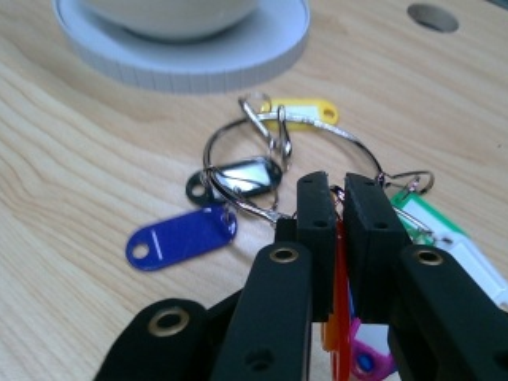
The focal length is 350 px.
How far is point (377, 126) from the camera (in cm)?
21.5
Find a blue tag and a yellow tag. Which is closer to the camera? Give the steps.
Blue tag: at (170, 242), depth ≈ 14.9 cm
Yellow tag: at (318, 108), depth ≈ 21.3 cm
Comparison: 14.9 < 21.3
Closer: blue tag
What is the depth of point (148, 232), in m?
0.150
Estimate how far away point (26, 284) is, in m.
0.133
